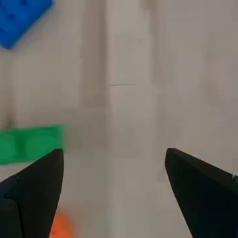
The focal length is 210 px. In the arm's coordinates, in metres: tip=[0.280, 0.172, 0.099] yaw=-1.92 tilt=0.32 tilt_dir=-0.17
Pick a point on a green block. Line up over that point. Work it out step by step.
Green block: pixel (24, 145)
Spot straight below the gripper: (111, 134)
Error right in the picture ≈ -0.081 m
Error up in the picture ≈ -0.008 m
Picture right, in the arm's axes = (cos(yaw), sin(yaw)) = (cos(-1.92), sin(-1.92)) = (-0.342, -0.940)
Picture up, in the arm's axes = (-sin(yaw), cos(yaw)) = (0.940, -0.342)
Move = error right · picture right + error up · picture up = -0.081 · (-0.342, -0.940) + (-0.008) · (0.940, -0.342) = (0.020, 0.079) m
New position = tip + move = (0.280, 0.172) + (0.020, 0.079) = (0.300, 0.251) m
Distance to move = √(0.020² + 0.079²) = 0.081 m
Lined up before moving (within 0.02 m)? 0.081 ≥ 0.02, so no
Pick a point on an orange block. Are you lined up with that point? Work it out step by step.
Orange block: pixel (59, 227)
Spot straight below the gripper: (111, 134)
Error right in the picture ≈ -0.051 m
Error up in the picture ≈ -0.091 m
Picture right, in the arm's axes = (cos(yaw), sin(yaw)) = (cos(-1.92), sin(-1.92)) = (-0.342, -0.940)
Picture up, in the arm's axes = (-sin(yaw), cos(yaw)) = (0.940, -0.342)
Move = error right · picture right + error up · picture up = -0.051 · (-0.342, -0.940) + (-0.091) · (0.940, -0.342) = (-0.068, 0.079) m
New position = tip + move = (0.280, 0.172) + (-0.068, 0.079) = (0.212, 0.251) m
Distance to move = √((-0.068)² + 0.079²) = 0.104 m
Lined up (within 0.02 m)? 0.104 ≥ 0.02, so no
